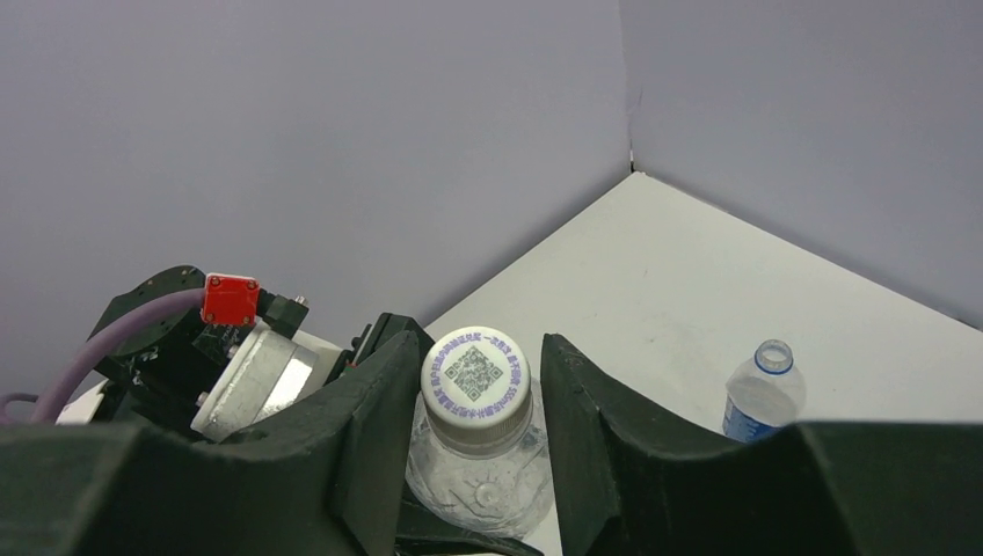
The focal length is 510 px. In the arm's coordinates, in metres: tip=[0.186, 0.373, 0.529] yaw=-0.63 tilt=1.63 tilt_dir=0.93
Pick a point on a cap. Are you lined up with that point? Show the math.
Cap: pixel (475, 379)
Spot straight below the gripper: (477, 338)
Error right in the picture ≈ 0.003 m
Error up in the picture ≈ -0.019 m
Picture right, in the arm's axes = (cos(yaw), sin(yaw)) = (cos(-0.63), sin(-0.63)) = (0.808, -0.589)
Picture up, in the arm's axes = (-sin(yaw), cos(yaw)) = (0.589, 0.808)
Move = error right × picture right + error up × picture up = 0.003 × (0.808, -0.589) + (-0.019) × (0.589, 0.808) = (-0.009, -0.017) m
New position = tip + move = (0.186, 0.373) + (-0.009, -0.017) = (0.177, 0.356) m
Distance to move = √((-0.009)² + (-0.017)²) = 0.019 m
Lined up (within 0.02 m)? 0.019 < 0.02, so yes
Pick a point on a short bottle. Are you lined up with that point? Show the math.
Short bottle: pixel (766, 385)
Spot straight below the gripper: (477, 338)
Error right in the picture ≈ 0.179 m
Error up in the picture ≈ 0.149 m (measured parallel to the ground, though from here the point appears below the landing spot)
Picture right, in the arm's axes = (cos(yaw), sin(yaw)) = (cos(-0.63), sin(-0.63)) = (0.808, -0.589)
Picture up, in the arm's axes = (-sin(yaw), cos(yaw)) = (0.589, 0.808)
Move = error right × picture right + error up × picture up = 0.179 × (0.808, -0.589) + 0.149 × (0.589, 0.808) = (0.232, 0.015) m
New position = tip + move = (0.186, 0.373) + (0.232, 0.015) = (0.418, 0.388) m
Distance to move = √(0.232² + 0.015²) = 0.232 m
Lined up (within 0.02 m)? 0.232 ≥ 0.02, so no
